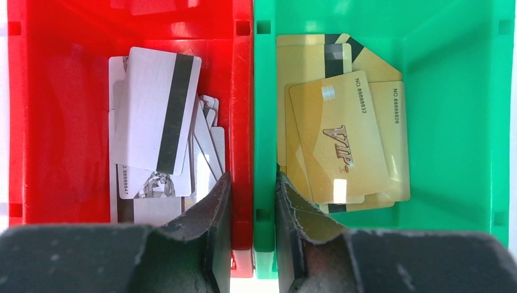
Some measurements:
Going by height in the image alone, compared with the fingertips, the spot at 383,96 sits higher.
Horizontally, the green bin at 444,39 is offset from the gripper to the right.
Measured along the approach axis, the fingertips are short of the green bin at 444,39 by 0.065 m.
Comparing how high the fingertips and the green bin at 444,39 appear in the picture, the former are lower.
